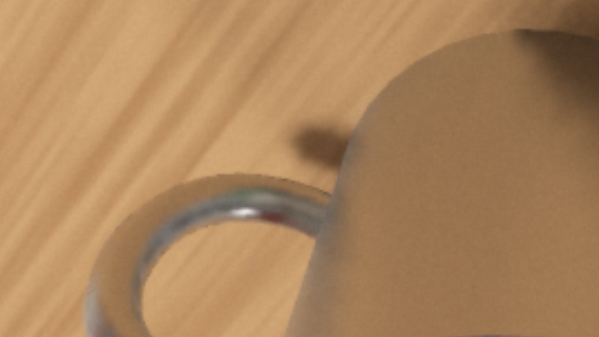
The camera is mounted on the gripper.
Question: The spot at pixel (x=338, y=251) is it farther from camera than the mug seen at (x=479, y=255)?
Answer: yes

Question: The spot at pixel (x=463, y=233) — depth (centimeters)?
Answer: 18.2 cm

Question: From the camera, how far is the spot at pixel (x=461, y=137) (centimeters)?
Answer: 21.1 cm

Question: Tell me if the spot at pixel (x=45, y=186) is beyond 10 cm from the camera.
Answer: yes

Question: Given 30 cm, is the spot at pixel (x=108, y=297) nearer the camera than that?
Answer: yes

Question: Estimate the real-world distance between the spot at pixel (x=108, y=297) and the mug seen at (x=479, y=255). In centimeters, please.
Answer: 6.7 cm

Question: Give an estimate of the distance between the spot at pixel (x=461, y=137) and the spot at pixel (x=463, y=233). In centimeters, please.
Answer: 3.3 cm

